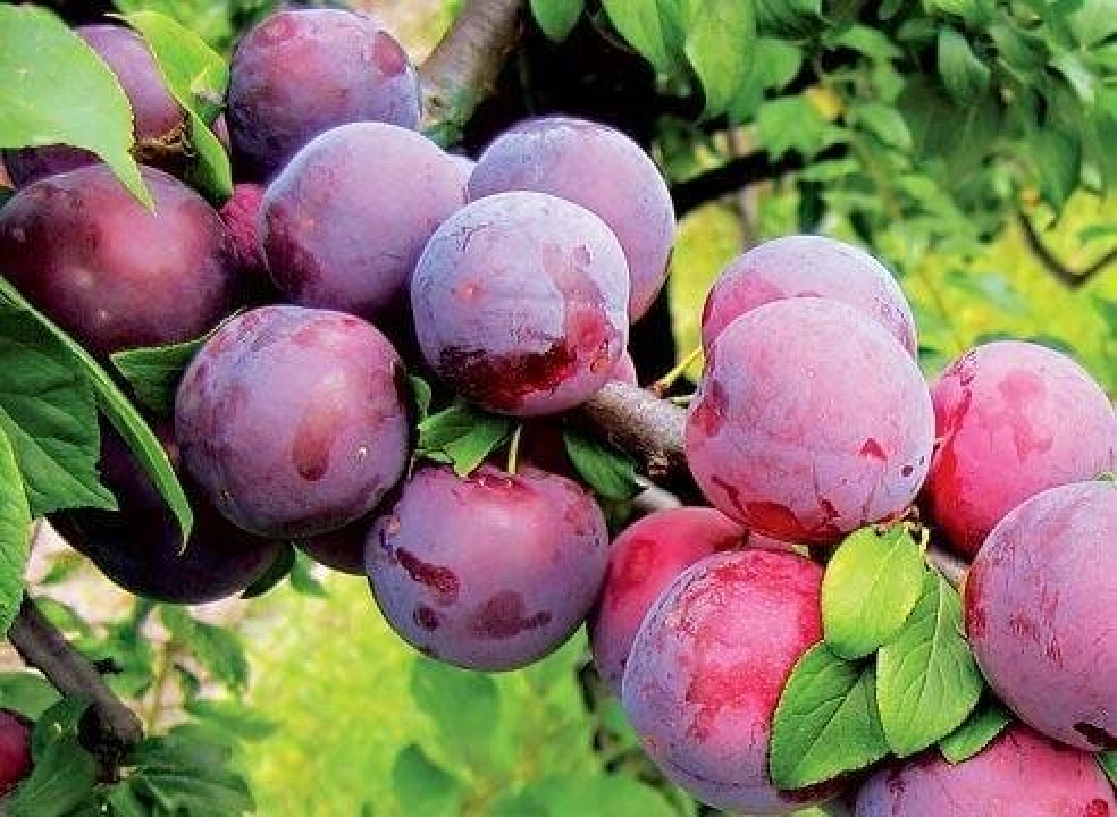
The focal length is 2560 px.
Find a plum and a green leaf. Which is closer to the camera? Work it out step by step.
Plum: pixel (809, 423), depth ≈ 49.7 cm
Green leaf: pixel (191, 94), depth ≈ 57.5 cm
Comparison: 49.7 < 57.5
Answer: plum
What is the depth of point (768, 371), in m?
0.499
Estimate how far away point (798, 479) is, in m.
0.498
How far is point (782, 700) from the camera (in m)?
0.492
